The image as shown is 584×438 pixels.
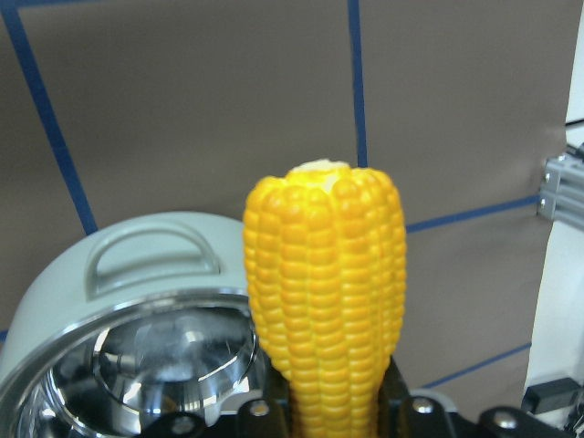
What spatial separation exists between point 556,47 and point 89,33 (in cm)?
40.6

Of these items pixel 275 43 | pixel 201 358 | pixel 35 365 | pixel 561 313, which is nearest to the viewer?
pixel 35 365

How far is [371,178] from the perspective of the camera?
115mm

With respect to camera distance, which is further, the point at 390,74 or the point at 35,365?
the point at 390,74

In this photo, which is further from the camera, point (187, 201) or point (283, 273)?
point (187, 201)

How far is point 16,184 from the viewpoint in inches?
11.97

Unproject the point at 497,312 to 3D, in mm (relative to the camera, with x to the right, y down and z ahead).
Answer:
(247, 115, 516)

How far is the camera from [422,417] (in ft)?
0.352

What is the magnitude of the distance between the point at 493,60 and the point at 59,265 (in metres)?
0.406

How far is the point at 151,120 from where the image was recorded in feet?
1.036

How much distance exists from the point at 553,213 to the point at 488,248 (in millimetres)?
80

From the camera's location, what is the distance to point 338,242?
11.1 centimetres

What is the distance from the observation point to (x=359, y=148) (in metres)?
0.377

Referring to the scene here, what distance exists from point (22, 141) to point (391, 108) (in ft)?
0.952

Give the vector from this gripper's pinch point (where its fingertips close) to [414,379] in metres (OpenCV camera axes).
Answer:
(0.133, 0.138, 0.355)

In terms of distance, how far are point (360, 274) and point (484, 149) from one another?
0.359 metres

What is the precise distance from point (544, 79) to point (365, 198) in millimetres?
395

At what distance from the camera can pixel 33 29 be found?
0.273 m

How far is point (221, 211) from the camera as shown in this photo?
359mm

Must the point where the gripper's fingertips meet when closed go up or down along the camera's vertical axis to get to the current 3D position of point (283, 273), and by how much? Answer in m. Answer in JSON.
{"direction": "up", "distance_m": 0.044}

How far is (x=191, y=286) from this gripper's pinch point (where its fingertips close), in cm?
14.0

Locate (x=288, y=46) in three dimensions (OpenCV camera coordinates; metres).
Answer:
(-0.006, -0.133, 0.326)

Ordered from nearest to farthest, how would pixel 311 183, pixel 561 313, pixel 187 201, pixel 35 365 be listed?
1. pixel 311 183
2. pixel 35 365
3. pixel 187 201
4. pixel 561 313

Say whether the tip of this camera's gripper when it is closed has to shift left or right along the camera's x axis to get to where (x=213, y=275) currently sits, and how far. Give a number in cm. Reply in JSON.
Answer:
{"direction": "left", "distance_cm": 6.9}

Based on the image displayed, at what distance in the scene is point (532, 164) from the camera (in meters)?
0.446

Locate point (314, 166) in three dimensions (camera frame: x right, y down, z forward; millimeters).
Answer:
(5, -14, 117)
